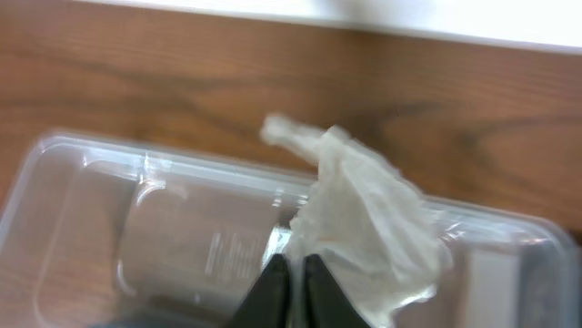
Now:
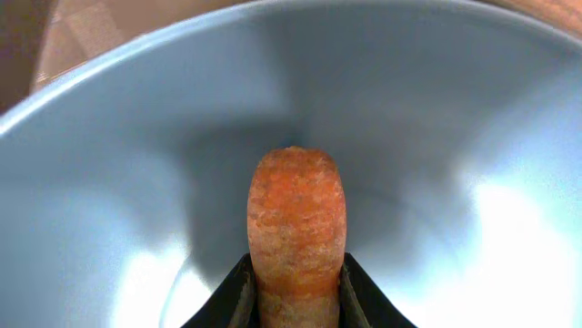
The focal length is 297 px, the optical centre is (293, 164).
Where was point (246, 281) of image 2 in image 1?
on the gripper
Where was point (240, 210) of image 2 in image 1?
out of view
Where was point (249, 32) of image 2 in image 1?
out of view
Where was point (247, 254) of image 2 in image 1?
on the gripper
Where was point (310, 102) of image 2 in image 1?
out of view
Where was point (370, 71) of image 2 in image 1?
out of view
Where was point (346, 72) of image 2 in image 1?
out of view
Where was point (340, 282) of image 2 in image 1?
on the gripper
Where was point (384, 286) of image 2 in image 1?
out of view
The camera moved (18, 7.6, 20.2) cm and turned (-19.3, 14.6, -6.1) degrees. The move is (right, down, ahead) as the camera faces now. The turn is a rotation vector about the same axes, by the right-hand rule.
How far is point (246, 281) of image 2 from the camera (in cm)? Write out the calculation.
Match in image 1: it moves with the camera, so can't triangulate
Depth ≈ 7.6 cm
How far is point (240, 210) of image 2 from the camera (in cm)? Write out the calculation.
Match in image 1: out of view, so can't triangulate
Depth ≈ 9.7 cm
